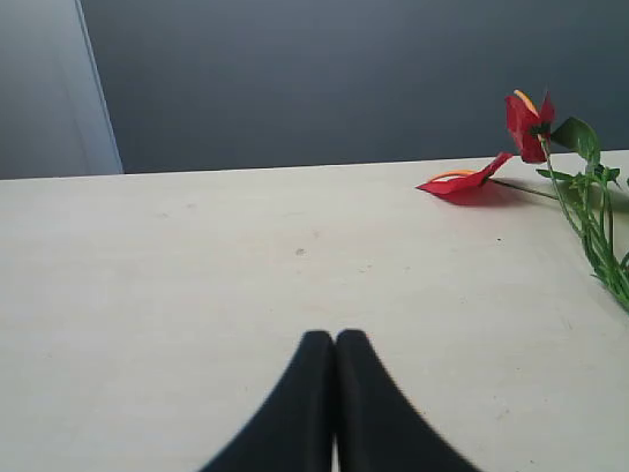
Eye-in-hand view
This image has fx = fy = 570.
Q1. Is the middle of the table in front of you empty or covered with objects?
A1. It's empty.

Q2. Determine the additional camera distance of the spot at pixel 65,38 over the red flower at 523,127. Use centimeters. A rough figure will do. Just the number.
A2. 42

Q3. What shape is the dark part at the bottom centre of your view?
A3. Pointed, widening towards the bottom

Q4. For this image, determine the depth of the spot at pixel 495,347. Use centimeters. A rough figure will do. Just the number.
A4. 41

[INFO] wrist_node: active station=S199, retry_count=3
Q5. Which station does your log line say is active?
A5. The log line says the active station is S199.

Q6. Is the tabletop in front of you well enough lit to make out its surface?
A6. Yes, the tabletop is brightly lit and its surface is easy to see.

